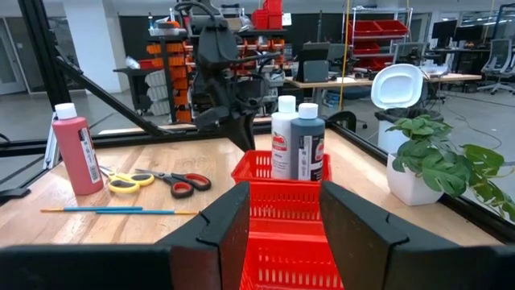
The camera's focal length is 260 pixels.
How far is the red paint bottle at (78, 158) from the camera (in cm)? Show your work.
Actual size ≈ 16.4 cm
Edge pixels: (64, 103), (88, 193)
Apparent size = √((88 - 64)² + (193 - 103)²) = 93 px
Depth = focal length × actual size / apparent size = 260 × 16.4 / 93 = 45.8 cm
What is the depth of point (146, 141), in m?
0.717
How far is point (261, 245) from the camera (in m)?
0.268
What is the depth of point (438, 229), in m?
0.349
